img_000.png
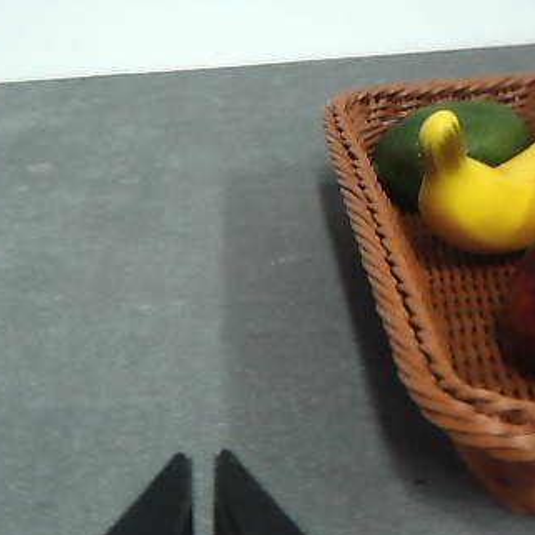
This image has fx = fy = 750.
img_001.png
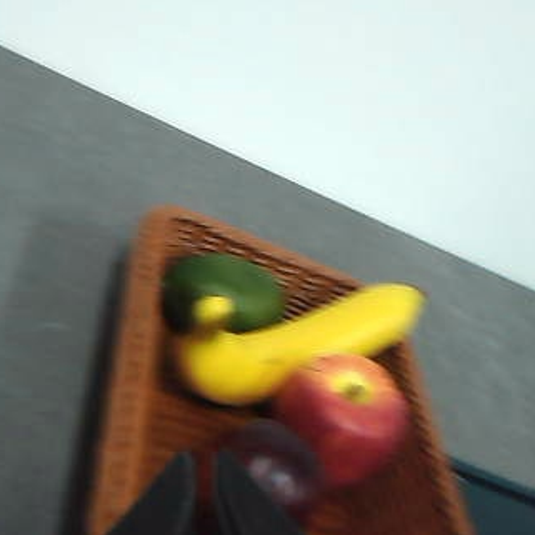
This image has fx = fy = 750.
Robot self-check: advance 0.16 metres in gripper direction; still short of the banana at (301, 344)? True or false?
True.
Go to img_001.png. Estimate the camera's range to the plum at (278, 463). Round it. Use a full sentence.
The plum at (278, 463) lies at roughly 0.34 metres from the camera.
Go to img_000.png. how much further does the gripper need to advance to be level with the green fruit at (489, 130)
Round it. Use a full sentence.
The remaining forward travel before the fingers are even with the green fruit at (489, 130) is 0.29 metres.
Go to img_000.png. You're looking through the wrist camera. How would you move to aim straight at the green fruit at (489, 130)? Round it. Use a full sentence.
To point right at the green fruit at (489, 130), I need to shift 0.14 metres to the right and 0.01 metres up.
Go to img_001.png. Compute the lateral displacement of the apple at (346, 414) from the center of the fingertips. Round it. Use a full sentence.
Measured left/right from the fingertips, the apple at (346, 414) sits 0.07 metres to the right.
